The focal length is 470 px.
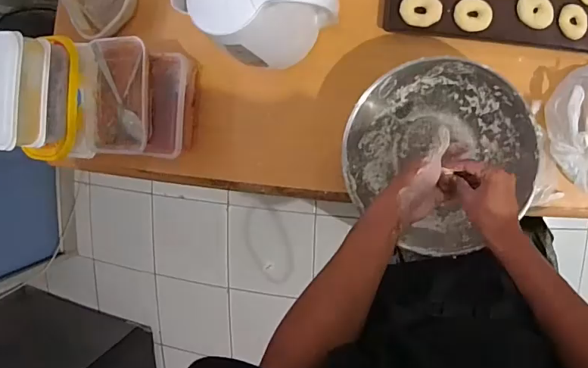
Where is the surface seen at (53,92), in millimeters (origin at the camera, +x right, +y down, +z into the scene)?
(-360, -120, 611)

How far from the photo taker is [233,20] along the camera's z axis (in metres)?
0.510

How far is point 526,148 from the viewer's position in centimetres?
57.5

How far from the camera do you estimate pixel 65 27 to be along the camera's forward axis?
0.769 meters

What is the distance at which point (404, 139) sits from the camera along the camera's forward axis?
0.681 m

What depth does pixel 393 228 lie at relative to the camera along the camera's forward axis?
0.522 meters

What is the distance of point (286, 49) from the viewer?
0.659 meters

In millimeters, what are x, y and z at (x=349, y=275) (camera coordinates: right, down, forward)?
(56, 96, 480)

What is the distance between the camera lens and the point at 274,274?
1558 millimetres

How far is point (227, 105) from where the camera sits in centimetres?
75.5

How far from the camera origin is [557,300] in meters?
0.421
